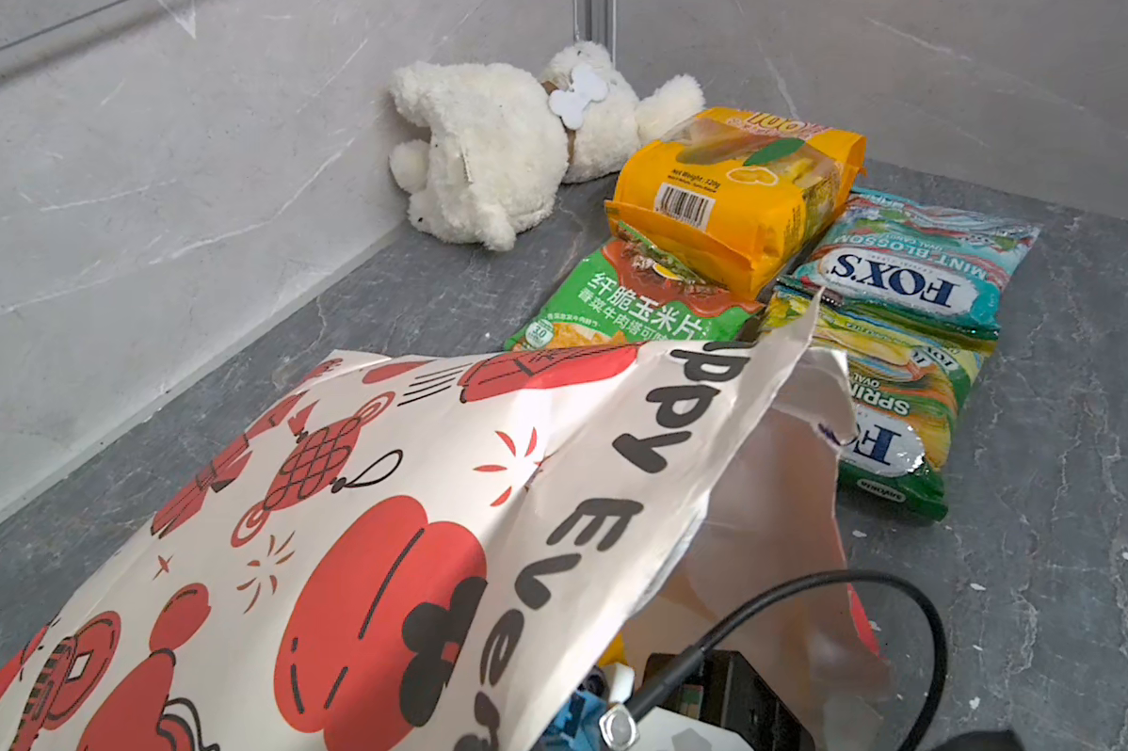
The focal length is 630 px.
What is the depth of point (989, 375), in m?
0.412
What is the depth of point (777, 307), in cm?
44.4
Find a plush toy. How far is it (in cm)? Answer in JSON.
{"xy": [529, 135], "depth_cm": 52.3}
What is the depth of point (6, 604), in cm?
38.8
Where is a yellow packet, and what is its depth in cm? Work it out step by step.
Pixel: (736, 190)
Opposite edges: (659, 140), (824, 227)
Apparent size = sqrt((824 - 659)**2 + (227 - 140)**2) = 187 px
Real size ~ 14.2 cm
Depth = focal length * real size / apparent size = 630 * 14.2 / 187 = 47.8 cm
